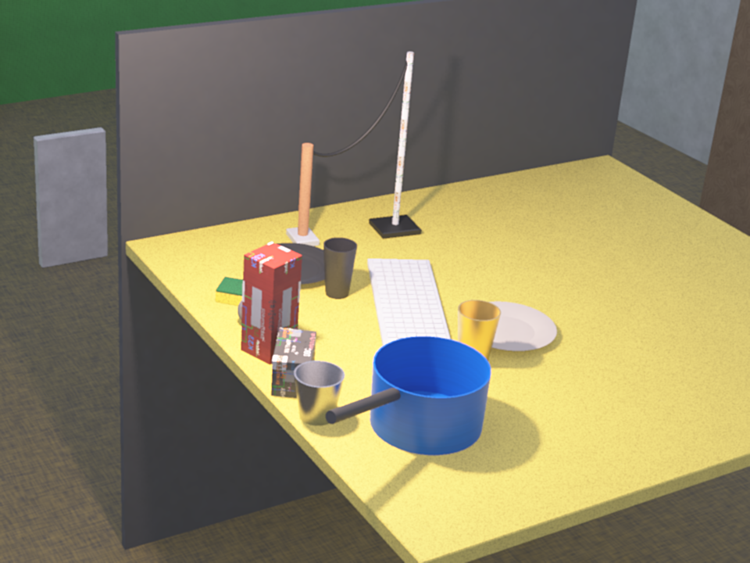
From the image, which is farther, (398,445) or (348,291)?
(348,291)

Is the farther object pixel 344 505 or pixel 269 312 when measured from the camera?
pixel 344 505

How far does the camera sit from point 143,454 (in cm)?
320.2

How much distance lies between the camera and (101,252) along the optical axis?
15.060 feet

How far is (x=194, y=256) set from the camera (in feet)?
9.485

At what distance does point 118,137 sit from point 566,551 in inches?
58.79

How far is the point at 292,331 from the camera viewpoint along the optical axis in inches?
98.56

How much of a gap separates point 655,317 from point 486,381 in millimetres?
624

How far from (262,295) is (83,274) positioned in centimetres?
213.7

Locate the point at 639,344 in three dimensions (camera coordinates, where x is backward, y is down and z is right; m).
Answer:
(-2.704, 0.122, 0.511)

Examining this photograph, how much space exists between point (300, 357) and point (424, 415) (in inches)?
10.60

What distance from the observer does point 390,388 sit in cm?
229.1

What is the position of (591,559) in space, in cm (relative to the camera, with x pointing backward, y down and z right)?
(-339.7, 67.5, 52.5)

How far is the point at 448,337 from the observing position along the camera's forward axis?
2.645m

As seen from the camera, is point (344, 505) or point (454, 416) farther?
point (344, 505)

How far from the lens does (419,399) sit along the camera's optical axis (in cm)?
227.0

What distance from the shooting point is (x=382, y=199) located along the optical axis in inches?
126.61
